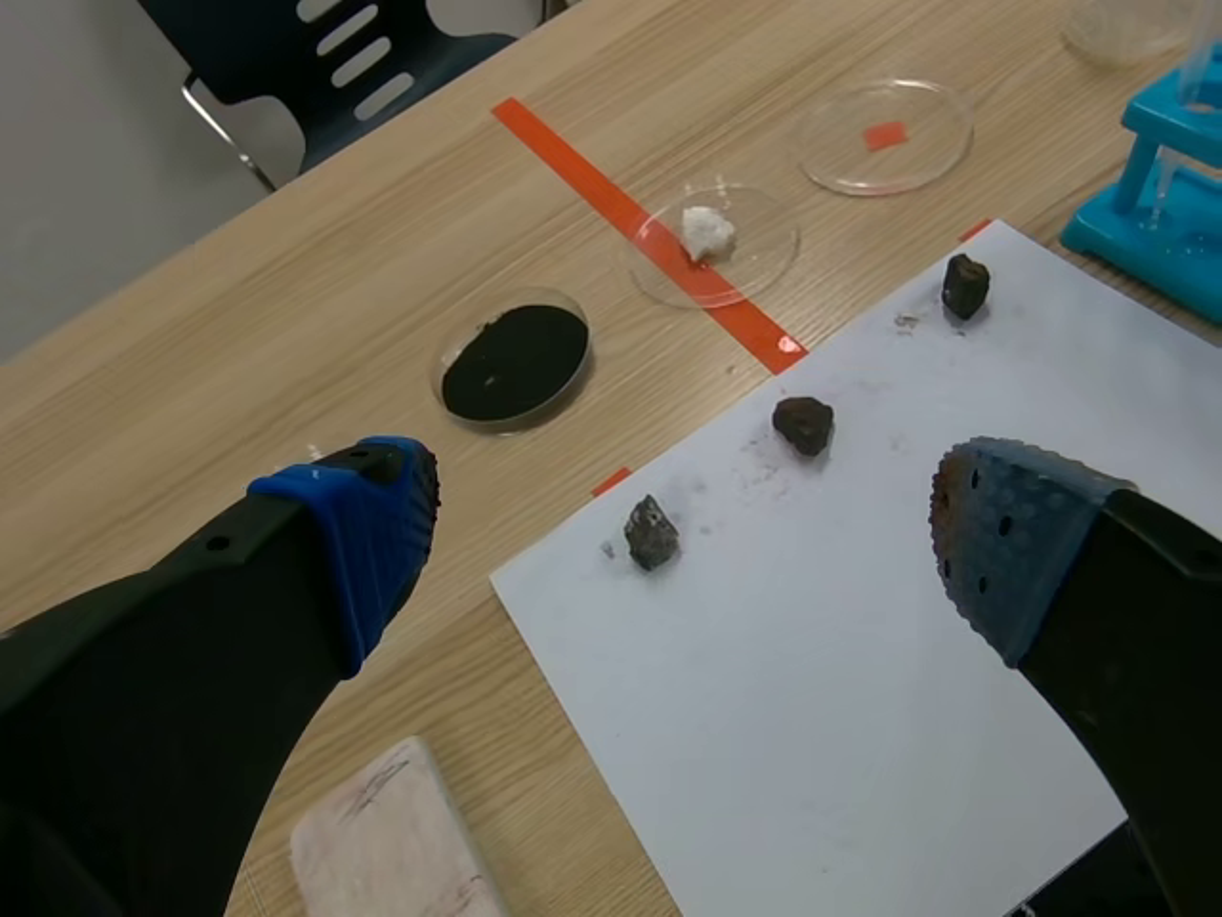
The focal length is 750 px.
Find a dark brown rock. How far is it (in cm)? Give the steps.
Location: (799, 419)
Edges: (776, 410), (829, 436)
Size in the image = √((829 − 776)² + (436 − 410)²) = 59 px
Actual size ≈ 2.5 cm
Distance from the camera = focal length × actual size ÷ size in the image = 750 × 2.5 ÷ 59 = 31.8 cm
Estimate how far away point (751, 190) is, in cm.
42.3
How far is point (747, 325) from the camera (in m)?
0.373
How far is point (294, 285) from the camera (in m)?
0.489
